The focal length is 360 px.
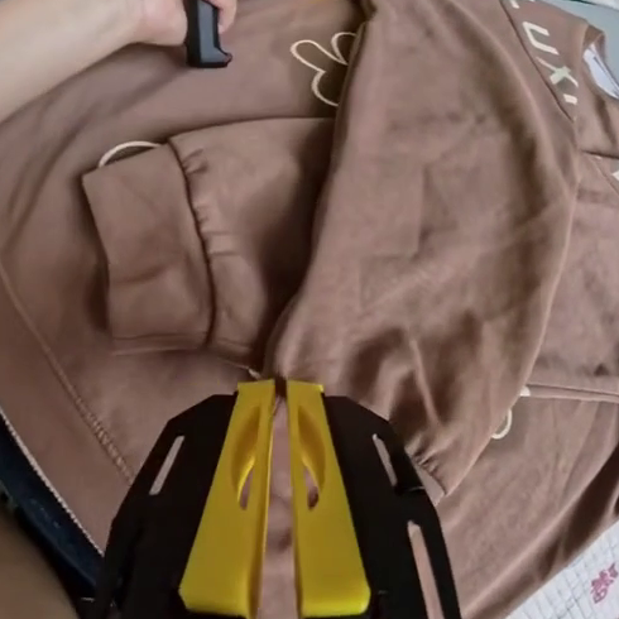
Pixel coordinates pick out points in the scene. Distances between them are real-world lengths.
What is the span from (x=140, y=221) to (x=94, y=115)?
12.9 cm

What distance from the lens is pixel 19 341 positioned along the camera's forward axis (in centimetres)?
22.4

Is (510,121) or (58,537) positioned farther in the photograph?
(510,121)

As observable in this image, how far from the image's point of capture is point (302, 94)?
11.64 inches

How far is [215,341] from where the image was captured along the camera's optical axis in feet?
0.796

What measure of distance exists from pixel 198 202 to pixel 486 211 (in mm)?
238

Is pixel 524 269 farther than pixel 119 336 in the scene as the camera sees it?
Yes

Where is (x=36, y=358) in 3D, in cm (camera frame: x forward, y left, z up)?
(22.4, 21.1, -2.7)

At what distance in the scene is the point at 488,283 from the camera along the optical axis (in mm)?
286

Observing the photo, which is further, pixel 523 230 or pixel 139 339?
pixel 523 230

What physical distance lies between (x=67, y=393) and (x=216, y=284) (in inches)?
5.55

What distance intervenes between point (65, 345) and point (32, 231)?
101 mm

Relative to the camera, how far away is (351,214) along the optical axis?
263 millimetres

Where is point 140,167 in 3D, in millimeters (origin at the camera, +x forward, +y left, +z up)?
(247, 123, 114)

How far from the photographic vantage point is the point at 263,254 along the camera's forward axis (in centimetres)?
25.8

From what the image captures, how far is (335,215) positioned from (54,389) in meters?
0.248

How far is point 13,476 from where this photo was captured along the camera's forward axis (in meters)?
0.229

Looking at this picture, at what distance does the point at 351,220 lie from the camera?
0.262 metres

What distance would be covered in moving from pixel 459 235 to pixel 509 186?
0.090 m

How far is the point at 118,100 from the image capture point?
26.6 cm

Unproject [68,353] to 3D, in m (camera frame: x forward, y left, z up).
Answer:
(0.226, 0.178, -0.025)
